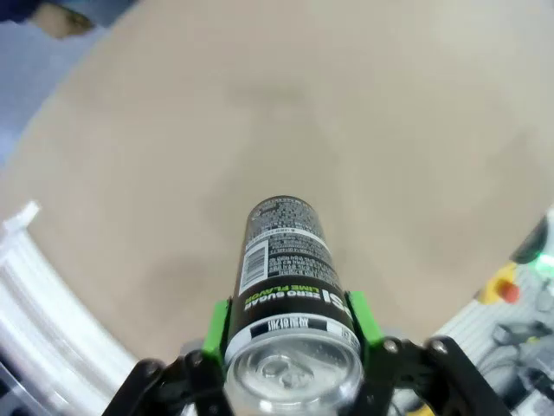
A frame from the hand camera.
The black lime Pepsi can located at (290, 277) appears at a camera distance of 13 cm.
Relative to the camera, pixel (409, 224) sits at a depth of 37 cm.
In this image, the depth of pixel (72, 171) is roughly 32 cm.
